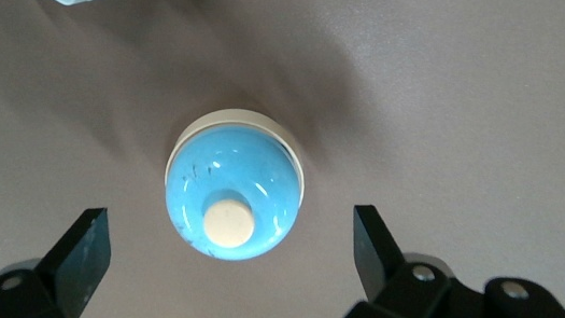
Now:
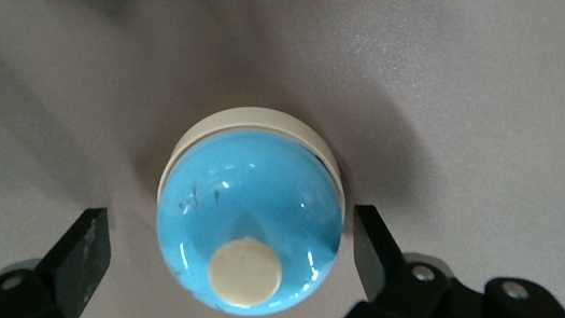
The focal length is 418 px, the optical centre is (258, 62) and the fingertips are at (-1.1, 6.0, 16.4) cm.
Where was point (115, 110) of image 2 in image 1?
[134, 109]
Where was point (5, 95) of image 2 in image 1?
[49, 99]
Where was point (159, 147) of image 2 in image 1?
[167, 138]
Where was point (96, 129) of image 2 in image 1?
[119, 124]
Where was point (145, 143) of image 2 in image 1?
[156, 135]
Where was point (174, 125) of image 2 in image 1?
[178, 121]
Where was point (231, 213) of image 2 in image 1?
[220, 182]
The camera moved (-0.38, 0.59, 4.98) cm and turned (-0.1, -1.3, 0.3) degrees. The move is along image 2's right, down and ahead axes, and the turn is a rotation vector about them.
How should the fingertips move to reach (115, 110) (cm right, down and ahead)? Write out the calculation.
In image 1: (134, 109)
Lens distortion: small
With the camera's turn undone = (134, 109) rotated by (0.1, 1.3, -0.3) degrees = (145, 109)
Shift in x = 145 - 115 = 30 px
Pixels from centre = 145 - 258 = -113 px
Depth = (focal length * move right - pixels from centre * move ahead) / shift = (418 * (-0.38) - (-113) * 4.98) / 30 = (-158.84 - (-562.74)) / 30 = 403.9 / 30 = 13.5 cm
Right of the camera = (x - centre x) * depth / focal length = (115 - 258) * 13.5 / 418 = -4.6 cm
Down from the camera = (y - centre y) * depth / focal length = (110 - 62) * 13.5 / 418 = 1.6 cm
Offset = (right, down, depth) - fingertips = (-4.6, 1.6, 13.5) - (-1.1, 6.0, 16.4) = (-3.5, -4.4, -2.9) cm
Between the fingers? no
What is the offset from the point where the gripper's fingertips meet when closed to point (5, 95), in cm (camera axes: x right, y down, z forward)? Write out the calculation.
In image 1: (49, 99)
Lens distortion: small
With the camera's turn undone = (49, 99) rotated by (0.1, 1.3, -0.3) degrees = (61, 99)
Shift in x = 61 - 5 = 56 px
Pixels from centre = 61 - 258 = -197 px
Depth = (focal length * move right - pixels from centre * move ahead) / shift = (418 * (-0.38) - (-197) * 4.98) / 56 = (-158.84 - (-981.06)) / 56 = 822.22 / 56 = 14.7 cm
Right of the camera = (x - centre x) * depth / focal length = (5 - 258) * 14.7 / 418 = -8.9 cm
Down from the camera = (y - centre y) * depth / focal length = (95 - 62) * 14.7 / 418 = 1.2 cm
Offset = (right, down, depth) - fingertips = (-8.9, 1.2, 14.7) - (-1.1, 6.0, 16.4) = (-7.8, -4.8, -1.7) cm
Between the fingers? no
